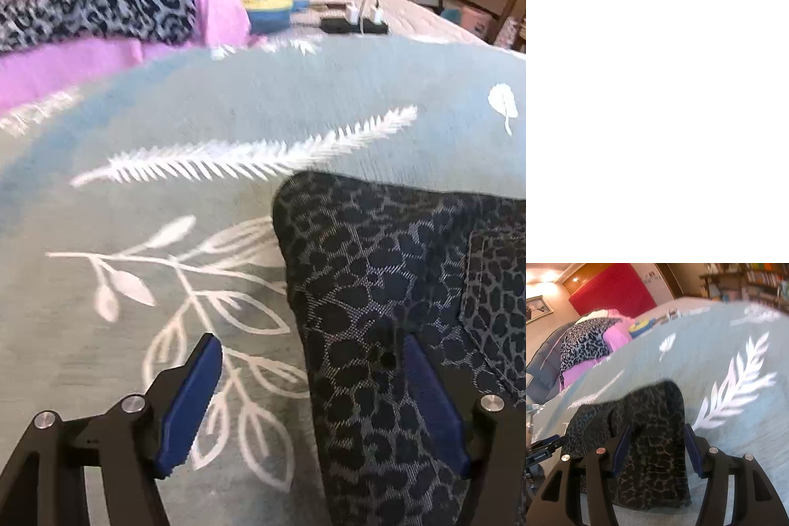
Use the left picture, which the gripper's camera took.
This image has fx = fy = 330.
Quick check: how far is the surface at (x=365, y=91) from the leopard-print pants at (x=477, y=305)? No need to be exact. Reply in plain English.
The distance is about 24cm.
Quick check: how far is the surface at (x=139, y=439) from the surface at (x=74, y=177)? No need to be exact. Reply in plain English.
The distance is about 24cm.
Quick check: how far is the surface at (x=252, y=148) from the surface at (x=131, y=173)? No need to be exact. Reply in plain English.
The distance is about 10cm.
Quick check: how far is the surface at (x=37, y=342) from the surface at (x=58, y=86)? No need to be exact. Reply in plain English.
The distance is about 59cm.
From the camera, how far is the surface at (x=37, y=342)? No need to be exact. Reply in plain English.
That's 17cm.
